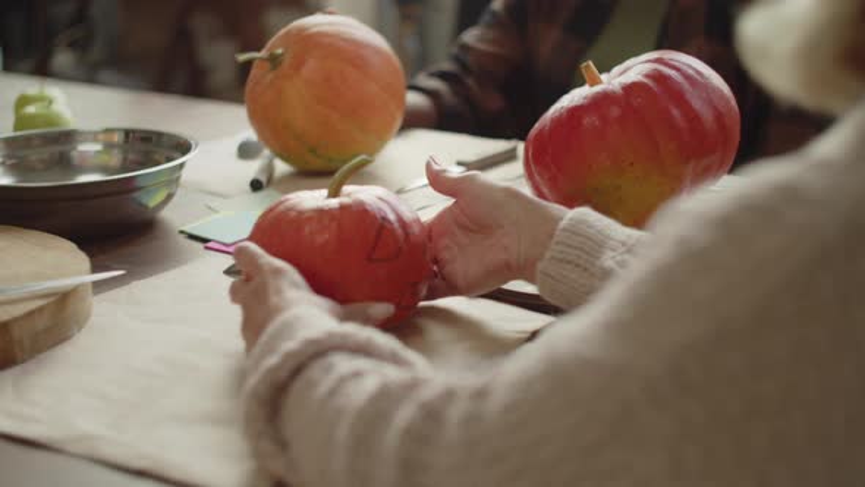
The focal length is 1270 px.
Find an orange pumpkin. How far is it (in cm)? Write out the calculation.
Position in the image: (351, 242)
Edges: (269, 207), (430, 277)
Apparent size = √((430 - 269)² + (277 - 207)²) = 176 px
Actual size ≈ 15.3 cm
Distance from the camera = focal length × actual size / apparent size = 1270 × 15.3 / 176 = 110.4 cm
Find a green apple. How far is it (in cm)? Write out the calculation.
Position in the image: (41, 118)
Edges: (15, 119), (69, 115)
Apparent size = √((69 - 15)² + (119 - 115)²) = 54 px
Actual size ≈ 6.8 cm
Distance from the camera = focal length × actual size / apparent size = 1270 × 6.8 / 54 = 159.9 cm
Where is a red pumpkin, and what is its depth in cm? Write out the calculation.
Position in the image: (635, 137)
Edges: (527, 176), (735, 100)
Apparent size = √((735 - 527)² + (176 - 100)²) = 221 px
Actual size ≈ 22.2 cm
Distance from the camera = focal length × actual size / apparent size = 1270 × 22.2 / 221 = 127.6 cm
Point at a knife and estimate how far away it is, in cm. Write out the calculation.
Position in the image: (466, 166)
Edges: (395, 191), (516, 147)
Apparent size = √((516 - 395)² + (191 - 147)²) = 129 px
Actual size ≈ 16.5 cm
Distance from the camera = focal length × actual size / apparent size = 1270 × 16.5 / 129 = 162.4 cm
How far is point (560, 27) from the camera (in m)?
2.154
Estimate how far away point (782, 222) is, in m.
0.780
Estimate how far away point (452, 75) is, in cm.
210.5
